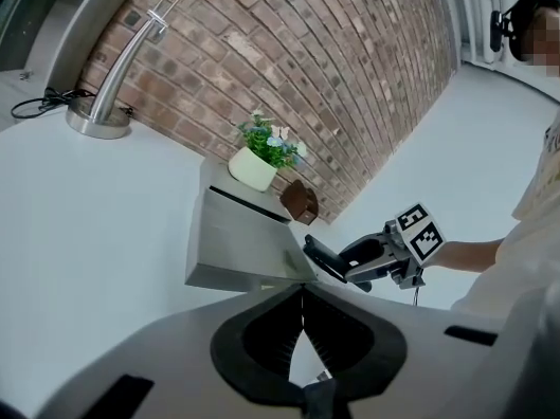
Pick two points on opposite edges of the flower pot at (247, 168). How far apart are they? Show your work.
Actual size ~ 12.0 cm
Edge pixels: (233, 157), (270, 184)
Size in pixels = sqrt((270 - 233)**2 + (184 - 157)**2) = 46 px
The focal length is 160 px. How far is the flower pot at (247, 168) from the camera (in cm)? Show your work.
Distance from the camera = focal length * actual size / size in pixels = 160 * 12.0 / 46 = 41.7 cm
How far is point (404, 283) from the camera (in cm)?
27.3
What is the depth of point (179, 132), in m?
0.393
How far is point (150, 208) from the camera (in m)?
0.184
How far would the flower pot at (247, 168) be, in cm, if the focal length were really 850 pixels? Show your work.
Distance from the camera = focal length * actual size / size in pixels = 850 * 12.0 / 46 = 221.7 cm
